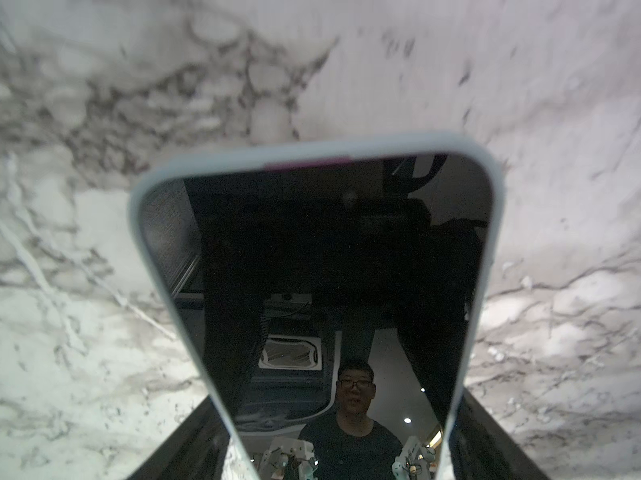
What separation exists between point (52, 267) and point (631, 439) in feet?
0.95

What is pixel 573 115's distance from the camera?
0.09 meters

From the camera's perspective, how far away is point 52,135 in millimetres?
91

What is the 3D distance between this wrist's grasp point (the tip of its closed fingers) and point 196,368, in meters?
0.07

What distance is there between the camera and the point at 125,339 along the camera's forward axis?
4.60 inches

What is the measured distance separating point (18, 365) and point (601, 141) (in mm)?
244

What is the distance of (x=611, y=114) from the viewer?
8.5 cm

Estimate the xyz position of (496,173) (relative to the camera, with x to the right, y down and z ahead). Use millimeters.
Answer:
(62, -22, 92)

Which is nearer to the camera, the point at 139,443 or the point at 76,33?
the point at 76,33

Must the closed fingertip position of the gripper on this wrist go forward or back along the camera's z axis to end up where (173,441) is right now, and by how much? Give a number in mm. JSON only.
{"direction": "back", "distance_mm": 26}

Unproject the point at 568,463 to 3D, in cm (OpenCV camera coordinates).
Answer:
(14.2, 12.0, 14.4)

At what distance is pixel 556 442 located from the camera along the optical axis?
138mm

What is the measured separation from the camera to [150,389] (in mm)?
126

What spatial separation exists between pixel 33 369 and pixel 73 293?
4.6 cm

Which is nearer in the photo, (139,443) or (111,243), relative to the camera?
(111,243)

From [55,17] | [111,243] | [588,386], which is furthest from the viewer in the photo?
[588,386]

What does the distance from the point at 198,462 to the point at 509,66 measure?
13.4 centimetres

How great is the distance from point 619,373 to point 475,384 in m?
0.07

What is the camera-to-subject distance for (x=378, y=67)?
8.3cm

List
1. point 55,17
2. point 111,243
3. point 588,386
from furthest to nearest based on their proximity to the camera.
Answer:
point 588,386 → point 111,243 → point 55,17

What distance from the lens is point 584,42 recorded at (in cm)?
7.9

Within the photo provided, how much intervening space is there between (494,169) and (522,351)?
0.267 ft

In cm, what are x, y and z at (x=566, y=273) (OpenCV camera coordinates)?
(10.1, 1.3, 10.5)

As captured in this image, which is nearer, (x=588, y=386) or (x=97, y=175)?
(x=97, y=175)

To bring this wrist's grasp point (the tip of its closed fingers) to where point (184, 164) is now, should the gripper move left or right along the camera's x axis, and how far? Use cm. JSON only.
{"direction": "left", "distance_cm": 4.9}

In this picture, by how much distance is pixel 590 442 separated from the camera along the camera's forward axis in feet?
0.45

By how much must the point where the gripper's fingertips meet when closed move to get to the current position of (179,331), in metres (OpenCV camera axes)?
(-0.061, -0.018, 0.018)
